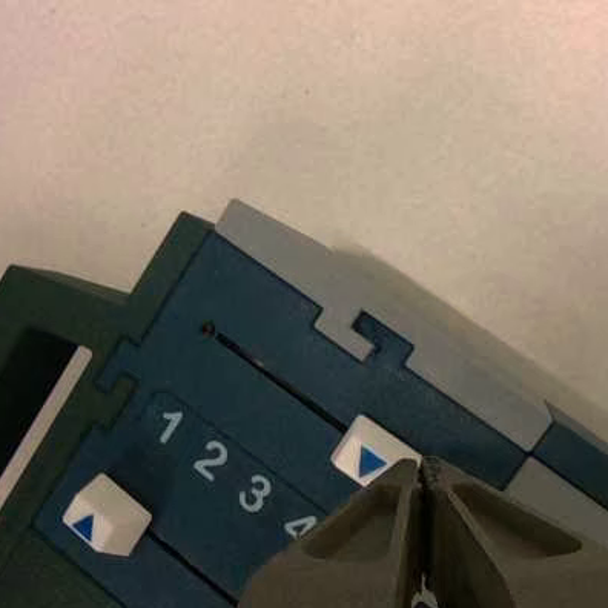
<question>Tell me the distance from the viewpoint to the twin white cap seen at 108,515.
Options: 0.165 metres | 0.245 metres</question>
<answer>0.165 metres</answer>
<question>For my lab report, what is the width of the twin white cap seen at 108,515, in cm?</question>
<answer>2.1 centimetres</answer>
